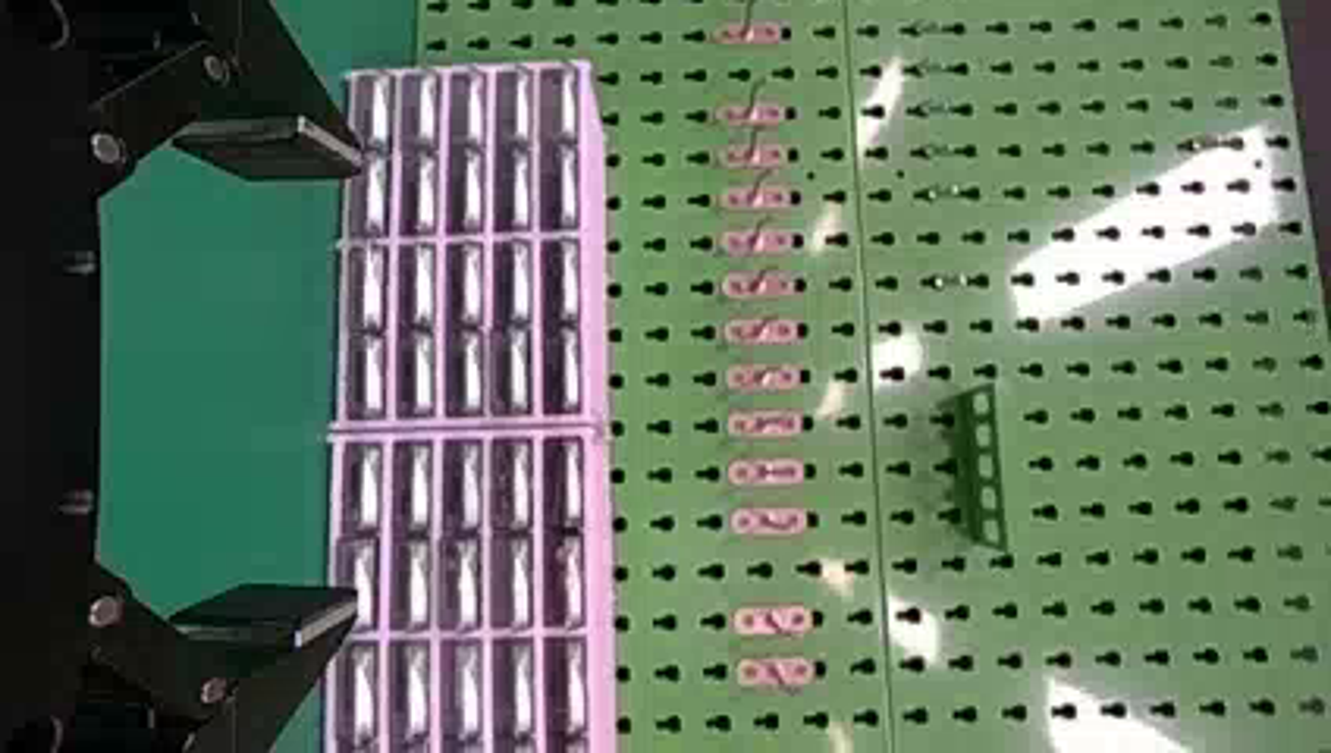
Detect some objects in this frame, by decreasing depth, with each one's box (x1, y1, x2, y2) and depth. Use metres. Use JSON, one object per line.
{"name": "pink pegboard hook", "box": [716, 100, 788, 129], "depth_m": 0.764}
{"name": "pink pegboard hook", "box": [719, 126, 788, 169], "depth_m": 0.757}
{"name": "pink pegboard hook", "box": [722, 166, 797, 210], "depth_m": 0.750}
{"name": "pink pegboard hook", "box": [722, 216, 794, 257], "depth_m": 0.743}
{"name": "pink pegboard hook", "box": [722, 270, 800, 301], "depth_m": 0.737}
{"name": "pink pegboard hook", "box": [725, 317, 800, 345], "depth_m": 0.730}
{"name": "pink pegboard hook", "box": [725, 364, 800, 392], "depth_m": 0.723}
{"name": "pink pegboard hook", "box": [728, 411, 804, 439], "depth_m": 0.716}
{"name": "pink pegboard hook", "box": [728, 458, 807, 486], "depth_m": 0.710}
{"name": "green pegboard", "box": [421, 0, 1331, 753], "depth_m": 0.709}
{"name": "pink pegboard hook", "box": [731, 508, 810, 537], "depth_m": 0.703}
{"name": "pink pegboard hook", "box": [731, 606, 813, 637], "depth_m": 0.688}
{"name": "pink pegboard hook", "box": [738, 656, 816, 690], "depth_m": 0.679}

